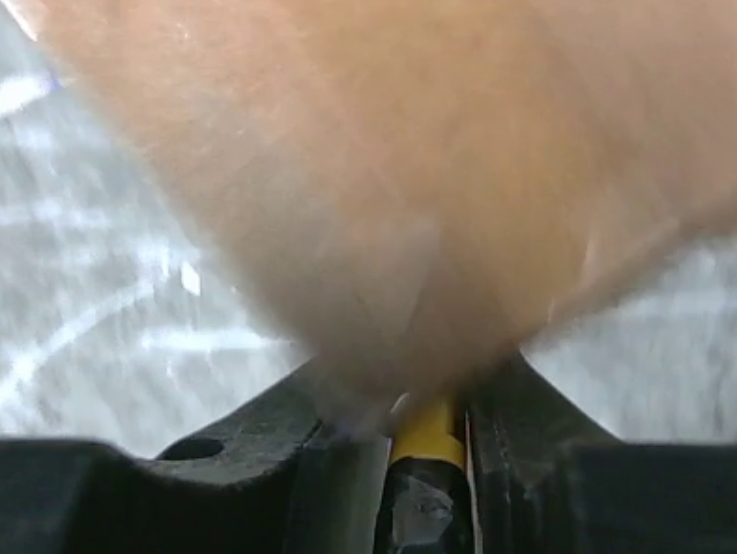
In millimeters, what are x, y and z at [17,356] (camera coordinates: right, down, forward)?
(-134, 30, 302)

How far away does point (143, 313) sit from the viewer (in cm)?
29.2

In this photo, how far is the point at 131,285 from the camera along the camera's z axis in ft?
0.947

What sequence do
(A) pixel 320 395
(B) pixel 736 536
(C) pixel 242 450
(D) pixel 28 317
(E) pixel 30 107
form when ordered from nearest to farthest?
(B) pixel 736 536 < (C) pixel 242 450 < (A) pixel 320 395 < (E) pixel 30 107 < (D) pixel 28 317

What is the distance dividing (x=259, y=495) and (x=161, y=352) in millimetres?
260

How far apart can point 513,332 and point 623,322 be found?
7.82 inches

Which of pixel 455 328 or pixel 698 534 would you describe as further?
pixel 455 328

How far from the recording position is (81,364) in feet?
0.990

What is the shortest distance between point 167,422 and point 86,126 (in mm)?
119

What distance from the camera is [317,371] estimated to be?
0.324ft

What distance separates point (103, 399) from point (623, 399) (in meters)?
0.207

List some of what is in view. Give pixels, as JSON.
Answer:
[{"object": "box", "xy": [382, 58]}]

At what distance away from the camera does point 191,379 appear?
30.1 cm

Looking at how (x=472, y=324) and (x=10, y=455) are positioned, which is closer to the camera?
(x=10, y=455)

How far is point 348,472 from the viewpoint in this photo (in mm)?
79

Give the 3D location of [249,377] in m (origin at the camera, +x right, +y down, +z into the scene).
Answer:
(-0.046, 0.039, 0.299)

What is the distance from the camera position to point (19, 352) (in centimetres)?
30.2

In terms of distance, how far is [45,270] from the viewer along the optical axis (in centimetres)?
28.9
